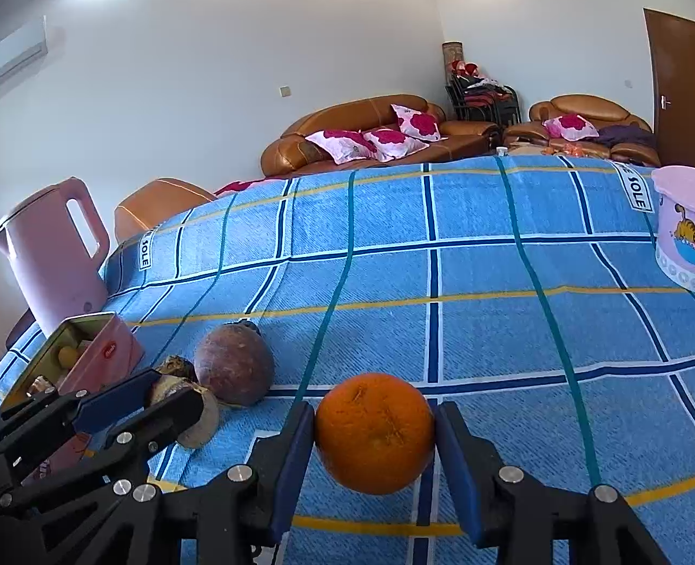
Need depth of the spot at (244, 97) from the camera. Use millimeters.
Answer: 2169
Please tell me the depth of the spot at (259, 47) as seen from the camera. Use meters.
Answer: 2.093
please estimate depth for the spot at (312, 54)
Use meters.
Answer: 2.394
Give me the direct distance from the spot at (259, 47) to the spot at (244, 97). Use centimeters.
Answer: 47.1
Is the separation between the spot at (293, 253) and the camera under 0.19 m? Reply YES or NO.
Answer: NO
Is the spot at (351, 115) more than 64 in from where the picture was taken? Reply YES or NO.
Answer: YES
